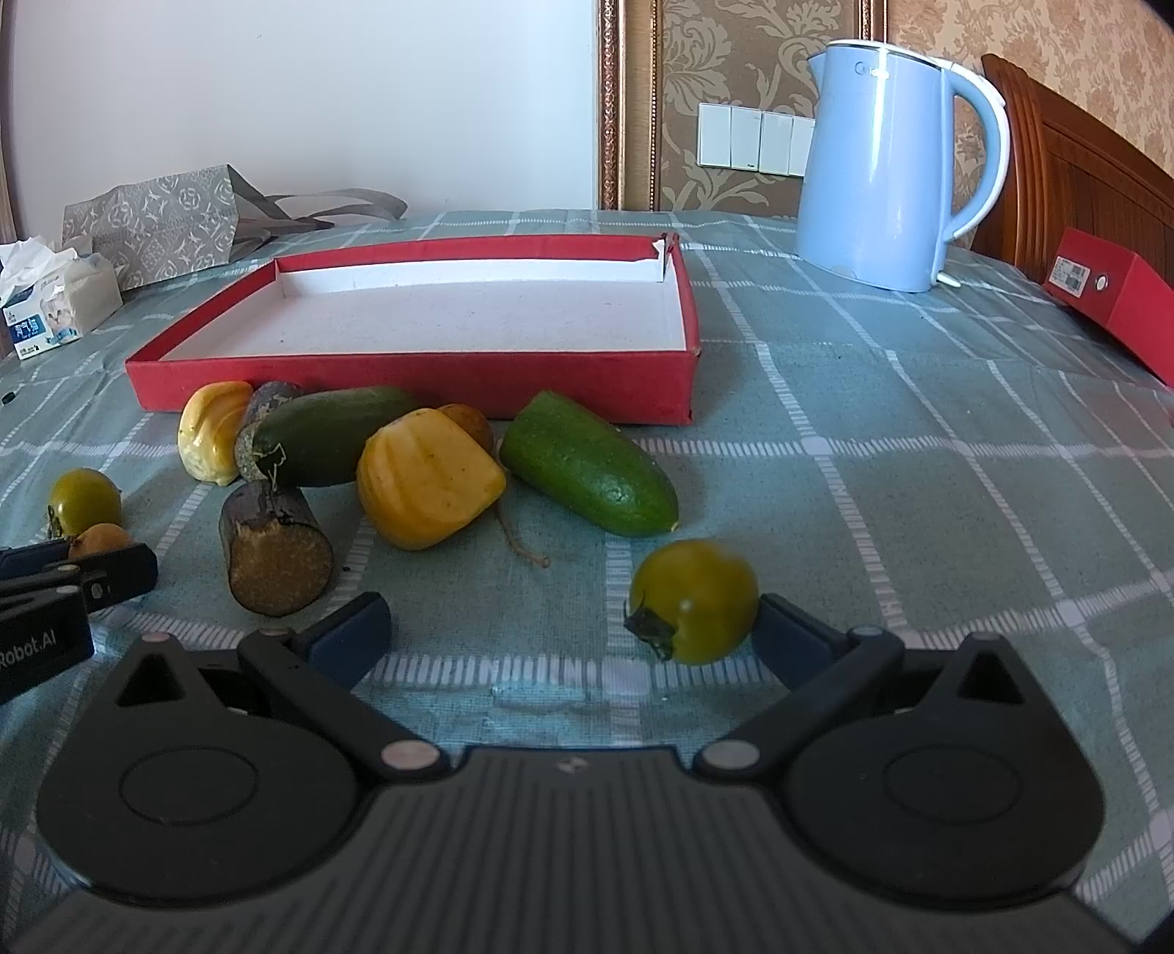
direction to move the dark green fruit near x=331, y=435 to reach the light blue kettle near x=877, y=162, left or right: right
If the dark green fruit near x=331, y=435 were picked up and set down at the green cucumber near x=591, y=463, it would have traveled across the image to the right.
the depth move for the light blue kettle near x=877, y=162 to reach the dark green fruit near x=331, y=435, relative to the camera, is closer
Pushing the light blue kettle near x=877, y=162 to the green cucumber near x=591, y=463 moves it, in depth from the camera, closer
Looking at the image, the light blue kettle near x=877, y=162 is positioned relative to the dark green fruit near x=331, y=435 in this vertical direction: up.
